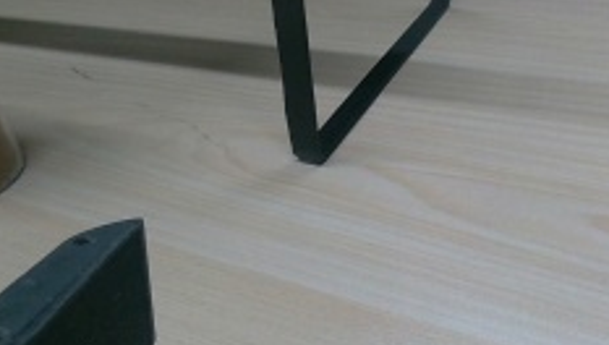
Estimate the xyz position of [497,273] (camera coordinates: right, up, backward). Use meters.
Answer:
(0.057, -0.030, -0.163)

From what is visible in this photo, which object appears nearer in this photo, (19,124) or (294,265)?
(294,265)

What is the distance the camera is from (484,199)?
0.193m

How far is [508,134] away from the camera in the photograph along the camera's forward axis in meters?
0.225

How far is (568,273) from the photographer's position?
0.160 metres

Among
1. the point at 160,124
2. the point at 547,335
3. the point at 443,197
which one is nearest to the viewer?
the point at 547,335

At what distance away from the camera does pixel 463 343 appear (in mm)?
144

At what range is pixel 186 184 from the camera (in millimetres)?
226

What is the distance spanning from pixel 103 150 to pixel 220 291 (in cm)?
11.6

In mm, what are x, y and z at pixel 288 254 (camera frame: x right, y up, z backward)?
(-5, -27, -182)

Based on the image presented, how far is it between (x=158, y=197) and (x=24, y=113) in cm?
12.8

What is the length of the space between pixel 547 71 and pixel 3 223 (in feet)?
0.798

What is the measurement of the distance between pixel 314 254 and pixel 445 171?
6.3cm

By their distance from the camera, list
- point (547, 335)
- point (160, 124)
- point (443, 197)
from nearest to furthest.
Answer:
point (547, 335), point (443, 197), point (160, 124)

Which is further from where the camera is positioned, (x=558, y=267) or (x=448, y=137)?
(x=448, y=137)

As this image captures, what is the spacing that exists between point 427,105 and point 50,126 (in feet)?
0.594

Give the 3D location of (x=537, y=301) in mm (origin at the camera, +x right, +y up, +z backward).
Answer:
(65, -36, -153)

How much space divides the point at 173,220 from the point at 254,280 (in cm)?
4.7

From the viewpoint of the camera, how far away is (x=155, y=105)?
290 millimetres

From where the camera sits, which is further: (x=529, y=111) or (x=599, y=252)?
(x=529, y=111)

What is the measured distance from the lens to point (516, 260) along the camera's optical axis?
0.167 m

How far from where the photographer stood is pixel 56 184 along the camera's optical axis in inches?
9.39

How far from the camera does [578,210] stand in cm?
18.2
